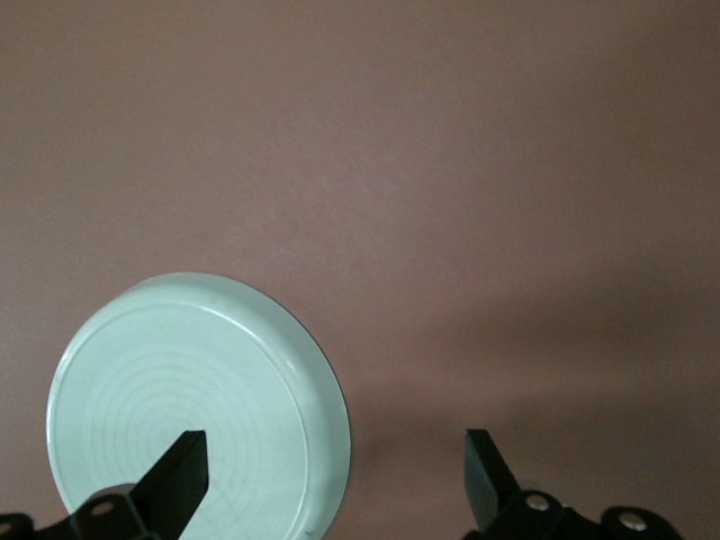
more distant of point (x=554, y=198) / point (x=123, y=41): point (x=123, y=41)
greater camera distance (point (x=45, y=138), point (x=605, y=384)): point (x=45, y=138)
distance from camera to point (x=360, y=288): 0.223 m
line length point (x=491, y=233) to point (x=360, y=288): 0.069 m
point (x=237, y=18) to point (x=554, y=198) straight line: 0.184 m
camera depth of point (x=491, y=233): 0.207 m
